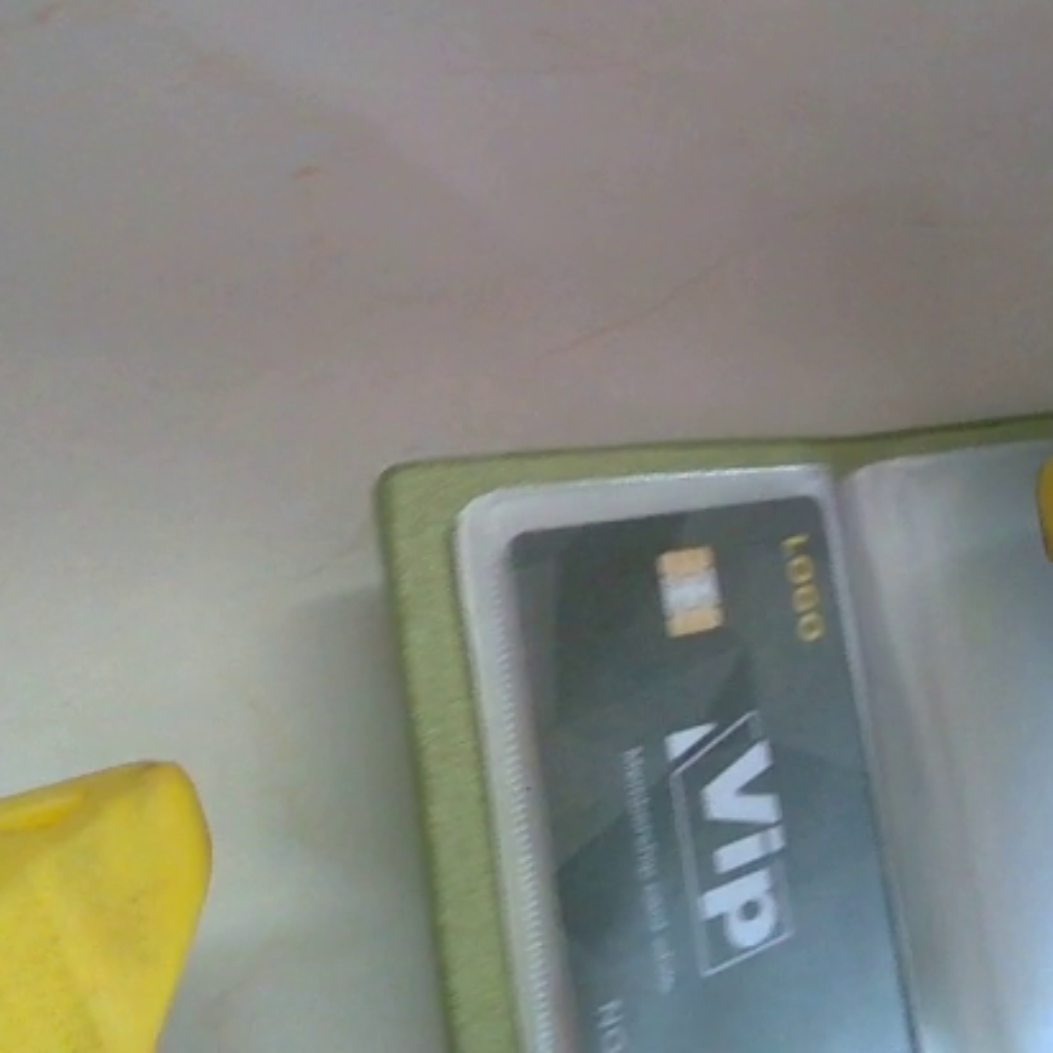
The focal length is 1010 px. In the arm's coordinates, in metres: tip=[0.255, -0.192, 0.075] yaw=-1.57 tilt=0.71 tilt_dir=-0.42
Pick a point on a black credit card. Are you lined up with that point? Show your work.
Black credit card: at (724, 906)
Where the gripper would land if lowered vertically: (596, 770)
Error right in the picture ≈ 0.019 m
Error up in the picture ≈ -0.018 m
Picture right, in the arm's axes = (cos(yaw), sin(yaw)) = (cos(-1.57), sin(-1.57)) = (0.001, -1.000)
Picture up, in the arm's axes = (-sin(yaw), cos(yaw)) = (1.000, 0.001)
Move = error right · picture right + error up · picture up = 0.019 · (0.001, -1.000) + (-0.018) · (1.000, 0.001) = (-0.018, -0.019) m
Goal = tip + move = (0.255, -0.192) + (-0.018, -0.019) = (0.237, -0.211) m
Distance to move = √((-0.018)² + (-0.019)²) = 0.026 m
Lined up (within 0.02 m)? 0.026 ≥ 0.02, so no
